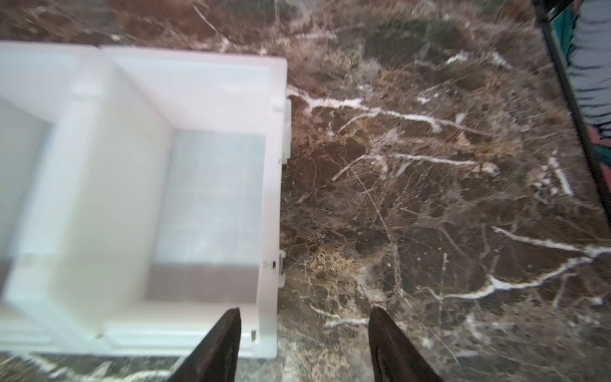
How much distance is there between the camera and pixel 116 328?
129 mm

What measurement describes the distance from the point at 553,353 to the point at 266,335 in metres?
0.240

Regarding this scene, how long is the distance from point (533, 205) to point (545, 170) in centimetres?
4.0

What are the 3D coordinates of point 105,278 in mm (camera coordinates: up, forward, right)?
(-47, 132, -123)

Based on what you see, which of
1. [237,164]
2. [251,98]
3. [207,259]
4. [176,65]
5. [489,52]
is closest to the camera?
[176,65]

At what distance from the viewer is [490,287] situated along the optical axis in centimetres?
18.8

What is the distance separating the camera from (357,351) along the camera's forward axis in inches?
6.83

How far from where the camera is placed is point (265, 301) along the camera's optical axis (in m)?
0.108

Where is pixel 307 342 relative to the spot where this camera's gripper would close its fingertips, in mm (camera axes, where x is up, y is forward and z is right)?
(-59, 79, 4)

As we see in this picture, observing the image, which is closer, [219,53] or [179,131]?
[179,131]

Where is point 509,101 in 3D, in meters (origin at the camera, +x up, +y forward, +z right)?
(0.097, 0.232, 0.223)

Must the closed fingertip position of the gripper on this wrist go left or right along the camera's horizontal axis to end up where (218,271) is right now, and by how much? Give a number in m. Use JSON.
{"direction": "left", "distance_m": 0.069}

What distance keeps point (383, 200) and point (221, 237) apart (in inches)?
5.91

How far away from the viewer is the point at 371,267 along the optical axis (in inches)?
7.42

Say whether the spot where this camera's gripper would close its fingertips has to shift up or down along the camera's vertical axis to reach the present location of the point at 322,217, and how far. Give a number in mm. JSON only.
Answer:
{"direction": "up", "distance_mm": 33}

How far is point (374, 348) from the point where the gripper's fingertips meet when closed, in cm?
3.1

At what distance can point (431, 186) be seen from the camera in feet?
0.679

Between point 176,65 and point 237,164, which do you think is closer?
point 176,65

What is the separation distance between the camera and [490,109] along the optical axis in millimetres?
229

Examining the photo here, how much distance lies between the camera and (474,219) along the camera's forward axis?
0.661ft

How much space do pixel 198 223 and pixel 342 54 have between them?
0.731ft

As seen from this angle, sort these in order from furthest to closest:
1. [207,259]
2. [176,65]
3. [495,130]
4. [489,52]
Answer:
[489,52] → [495,130] → [207,259] → [176,65]

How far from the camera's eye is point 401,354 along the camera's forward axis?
64 mm

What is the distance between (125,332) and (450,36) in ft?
1.292

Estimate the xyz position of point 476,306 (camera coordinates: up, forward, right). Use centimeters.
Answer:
(-8.8, 18.4, 15.0)

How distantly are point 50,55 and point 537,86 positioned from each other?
0.432 metres

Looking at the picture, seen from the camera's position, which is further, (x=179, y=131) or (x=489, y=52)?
(x=489, y=52)
